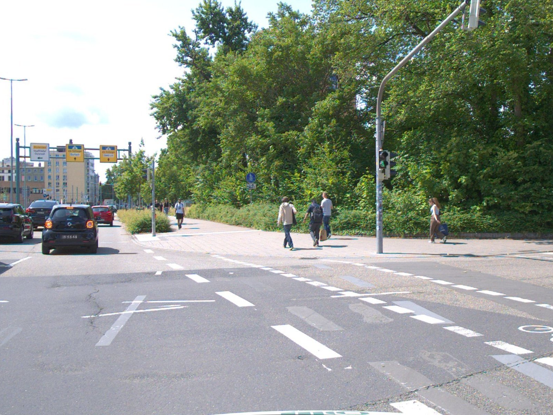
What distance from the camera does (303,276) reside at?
11.5 m

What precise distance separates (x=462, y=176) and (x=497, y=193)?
5.08 ft

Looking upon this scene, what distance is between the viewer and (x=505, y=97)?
76.4ft

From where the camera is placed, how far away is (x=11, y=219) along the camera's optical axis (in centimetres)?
2212

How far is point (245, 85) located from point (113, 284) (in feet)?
79.2

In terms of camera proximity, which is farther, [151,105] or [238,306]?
[151,105]

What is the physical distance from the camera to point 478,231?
22113 millimetres

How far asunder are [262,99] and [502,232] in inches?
694

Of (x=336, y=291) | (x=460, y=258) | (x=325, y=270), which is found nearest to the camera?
(x=336, y=291)

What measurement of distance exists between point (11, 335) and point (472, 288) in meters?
7.30

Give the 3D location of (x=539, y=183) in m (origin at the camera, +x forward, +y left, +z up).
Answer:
(22.16, -10.60, 0.92)

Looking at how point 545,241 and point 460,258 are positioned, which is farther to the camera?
point 545,241

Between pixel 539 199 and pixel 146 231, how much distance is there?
765 inches

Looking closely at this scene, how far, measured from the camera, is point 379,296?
8846 millimetres

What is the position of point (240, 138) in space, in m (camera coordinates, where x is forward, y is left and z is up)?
(35.00, 2.26, 4.10)

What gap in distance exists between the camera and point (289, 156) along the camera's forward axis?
30111mm

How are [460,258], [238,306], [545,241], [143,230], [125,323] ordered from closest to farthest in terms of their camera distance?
[125,323] → [238,306] → [460,258] → [545,241] → [143,230]

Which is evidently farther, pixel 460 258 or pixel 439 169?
pixel 439 169

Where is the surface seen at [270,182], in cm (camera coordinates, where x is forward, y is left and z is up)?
(3386, 36, 145)

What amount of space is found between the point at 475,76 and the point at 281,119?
13413mm

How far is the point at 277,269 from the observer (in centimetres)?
1298

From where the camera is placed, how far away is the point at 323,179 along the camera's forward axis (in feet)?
84.7

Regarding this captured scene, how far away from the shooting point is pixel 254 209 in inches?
1247
